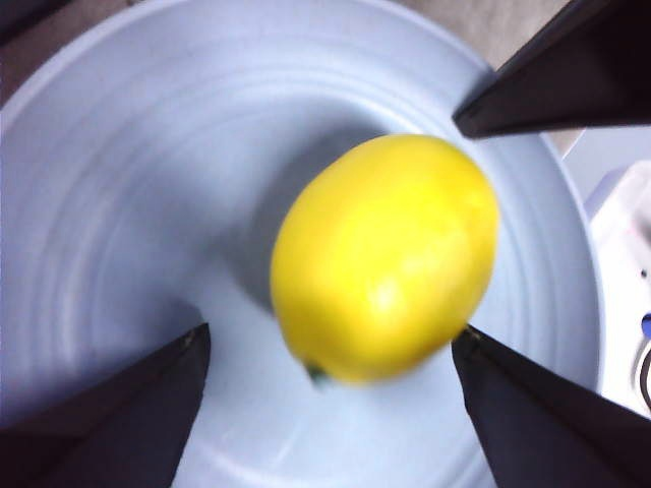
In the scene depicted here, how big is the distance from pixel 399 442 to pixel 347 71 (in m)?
0.12

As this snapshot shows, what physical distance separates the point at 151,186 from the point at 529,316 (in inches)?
5.31

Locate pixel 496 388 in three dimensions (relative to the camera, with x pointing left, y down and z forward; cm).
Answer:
(-3.7, 3.3, 10.6)

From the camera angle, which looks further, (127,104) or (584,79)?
(127,104)

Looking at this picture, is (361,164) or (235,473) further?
(235,473)

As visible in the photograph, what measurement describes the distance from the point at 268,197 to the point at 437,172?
0.187 ft

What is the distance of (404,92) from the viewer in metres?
0.15

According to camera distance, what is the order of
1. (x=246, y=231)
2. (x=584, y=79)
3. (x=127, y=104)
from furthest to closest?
(x=246, y=231)
(x=127, y=104)
(x=584, y=79)

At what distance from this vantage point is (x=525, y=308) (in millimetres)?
168

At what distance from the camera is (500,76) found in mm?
123

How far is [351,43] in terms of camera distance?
5.34 inches

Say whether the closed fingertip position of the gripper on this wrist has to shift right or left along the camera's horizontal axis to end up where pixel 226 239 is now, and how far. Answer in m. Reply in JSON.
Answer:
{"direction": "left", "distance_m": 0.032}

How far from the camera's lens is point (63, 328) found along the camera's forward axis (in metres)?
0.12

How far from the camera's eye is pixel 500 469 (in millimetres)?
106

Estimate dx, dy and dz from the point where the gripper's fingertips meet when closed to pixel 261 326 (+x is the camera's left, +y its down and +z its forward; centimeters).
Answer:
(2.2, -0.1, 1.1)

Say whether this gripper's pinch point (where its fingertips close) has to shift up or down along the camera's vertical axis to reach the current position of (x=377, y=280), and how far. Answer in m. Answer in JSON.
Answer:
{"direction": "up", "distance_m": 0.019}

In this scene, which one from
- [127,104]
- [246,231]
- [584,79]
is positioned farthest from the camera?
[246,231]

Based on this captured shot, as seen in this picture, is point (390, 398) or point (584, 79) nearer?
point (584, 79)

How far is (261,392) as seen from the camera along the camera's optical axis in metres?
0.14

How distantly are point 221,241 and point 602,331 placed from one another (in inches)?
5.21

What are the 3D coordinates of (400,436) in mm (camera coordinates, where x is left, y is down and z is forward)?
(-23, 65, 158)

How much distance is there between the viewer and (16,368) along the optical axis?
0.11 m

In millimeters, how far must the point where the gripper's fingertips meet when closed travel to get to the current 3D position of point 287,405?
31

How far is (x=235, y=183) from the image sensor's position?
13.9cm

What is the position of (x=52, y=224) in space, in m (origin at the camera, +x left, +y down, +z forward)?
(0.068, -0.005, 0.113)

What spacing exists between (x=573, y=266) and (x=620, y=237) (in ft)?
0.74

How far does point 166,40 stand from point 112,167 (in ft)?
0.12
